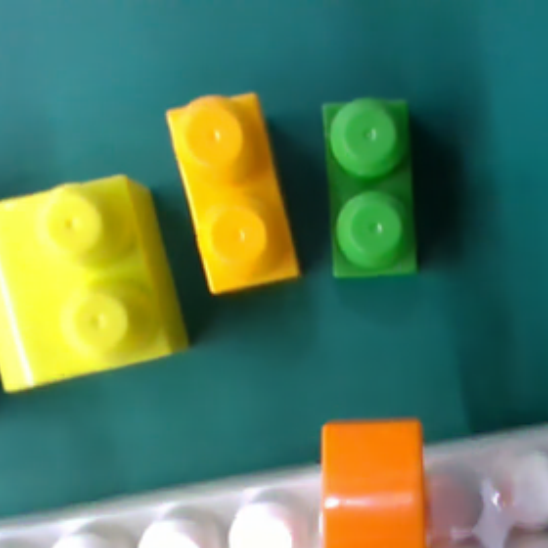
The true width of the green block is 3cm.
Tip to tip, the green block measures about 6cm.
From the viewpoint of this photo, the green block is 30cm away.
